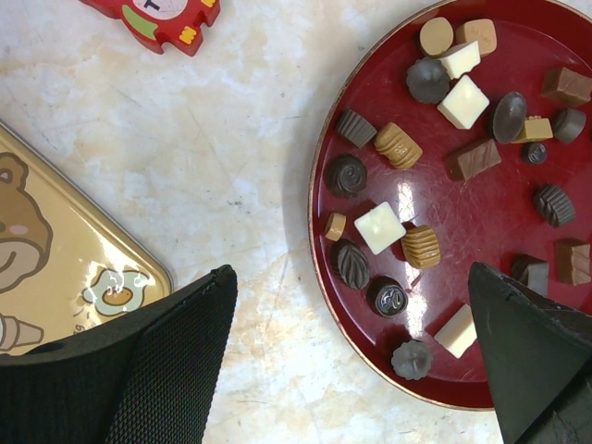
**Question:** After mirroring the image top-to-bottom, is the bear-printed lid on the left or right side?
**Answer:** Left

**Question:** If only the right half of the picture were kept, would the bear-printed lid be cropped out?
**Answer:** Yes

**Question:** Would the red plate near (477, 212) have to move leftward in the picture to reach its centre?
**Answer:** Yes

